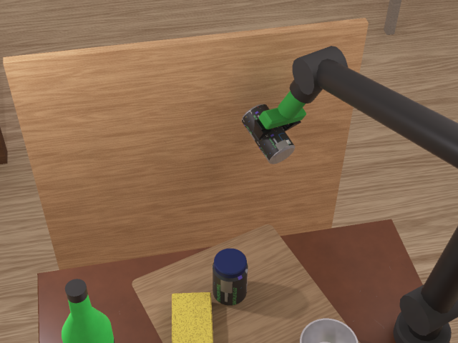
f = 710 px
From the viewpoint of this photo, the jar at (230,276) is 1.27 m away.
The can at (273,140) is at a depth of 1.50 m.
The actual distance between the jar at (230,276) and the can at (273,140) is close to 0.36 m.
The picture puts the spot at (420,316) at a depth of 1.19 m.
The distance from the camera to the spot at (51,179) is 1.63 m.
Measured from the camera, the spot at (174,300) is 1.30 m away.
Measured from the camera, the closer of the spot at (449,111) and the spot at (189,249) is the spot at (189,249).
From the lens, the spot at (188,336) is about 1.25 m away.
